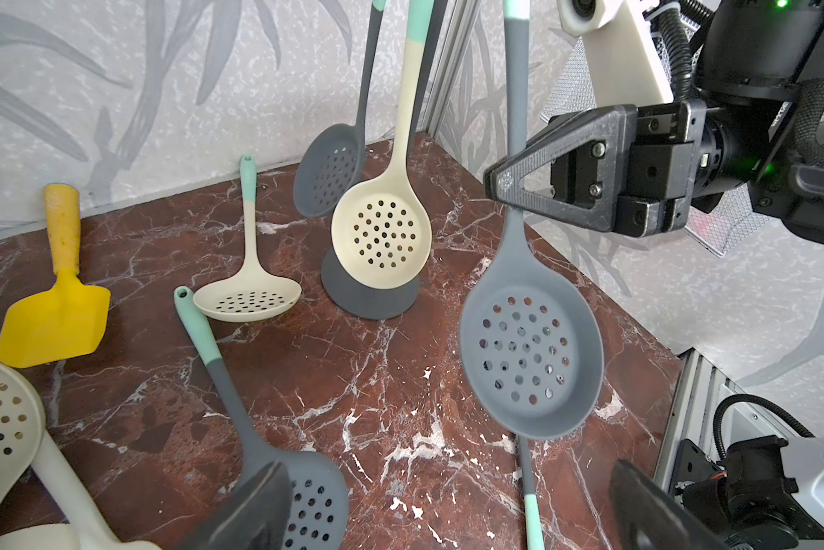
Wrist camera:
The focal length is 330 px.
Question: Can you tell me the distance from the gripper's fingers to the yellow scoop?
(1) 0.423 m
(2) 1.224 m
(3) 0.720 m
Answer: 1

